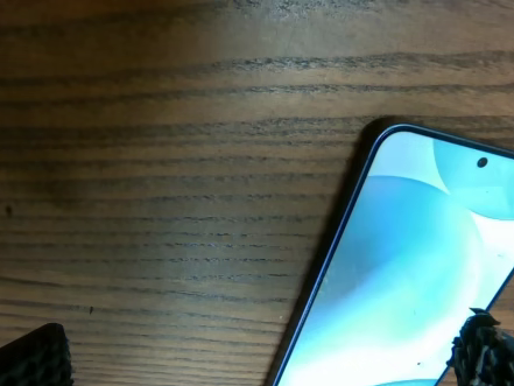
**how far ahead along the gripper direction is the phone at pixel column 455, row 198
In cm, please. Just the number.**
4.2

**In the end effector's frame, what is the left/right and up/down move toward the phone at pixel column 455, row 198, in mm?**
67 right / 21 up

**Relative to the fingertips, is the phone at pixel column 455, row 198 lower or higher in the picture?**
higher

